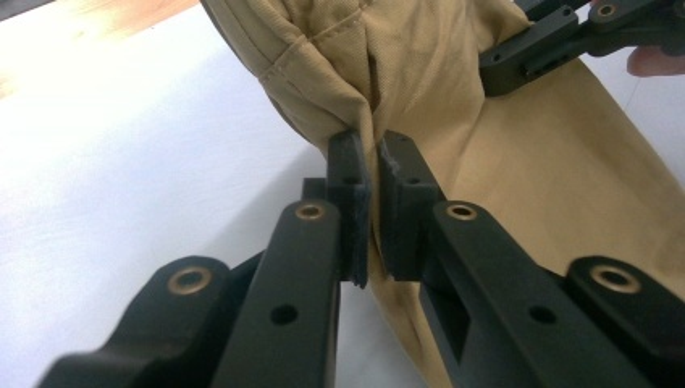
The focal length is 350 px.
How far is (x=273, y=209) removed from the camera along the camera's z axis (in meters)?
0.190

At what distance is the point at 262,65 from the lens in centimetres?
9.6

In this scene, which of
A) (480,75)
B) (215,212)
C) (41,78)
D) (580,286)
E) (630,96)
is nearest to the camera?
(580,286)

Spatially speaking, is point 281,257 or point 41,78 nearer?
point 281,257

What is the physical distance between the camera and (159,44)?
241 mm

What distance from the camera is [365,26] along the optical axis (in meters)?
0.096

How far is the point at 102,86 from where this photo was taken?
219mm

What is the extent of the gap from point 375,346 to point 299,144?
0.121 metres

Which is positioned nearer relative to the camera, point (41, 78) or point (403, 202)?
point (403, 202)

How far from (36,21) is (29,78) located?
72 mm

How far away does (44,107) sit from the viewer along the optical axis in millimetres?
206

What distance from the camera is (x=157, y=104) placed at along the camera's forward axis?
0.216m

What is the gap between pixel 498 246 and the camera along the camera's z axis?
0.209ft

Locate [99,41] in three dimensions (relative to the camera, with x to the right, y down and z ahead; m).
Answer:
(-0.175, -0.110, 0.252)

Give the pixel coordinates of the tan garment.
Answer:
(453, 152)

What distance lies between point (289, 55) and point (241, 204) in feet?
0.373

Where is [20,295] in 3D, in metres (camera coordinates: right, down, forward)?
(-0.142, 0.045, 0.154)

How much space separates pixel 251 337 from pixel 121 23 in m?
0.305
